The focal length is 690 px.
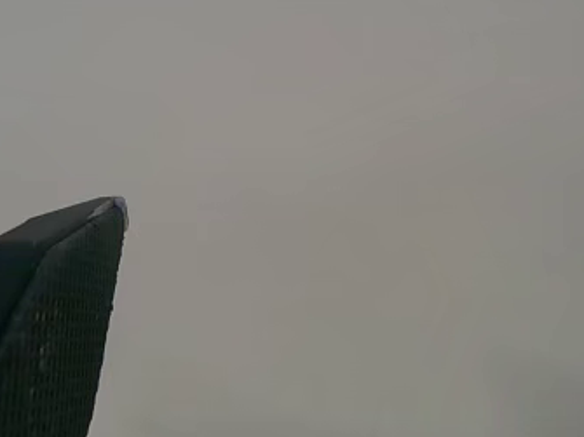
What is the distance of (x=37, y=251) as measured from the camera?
2.93 inches

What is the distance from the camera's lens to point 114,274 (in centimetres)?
9.8

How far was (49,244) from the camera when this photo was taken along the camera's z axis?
0.077 m

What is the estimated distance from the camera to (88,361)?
8.7 cm

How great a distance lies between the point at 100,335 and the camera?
0.092 metres

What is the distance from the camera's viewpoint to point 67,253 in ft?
0.259

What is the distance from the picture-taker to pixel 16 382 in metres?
0.067

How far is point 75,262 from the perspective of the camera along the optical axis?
82mm
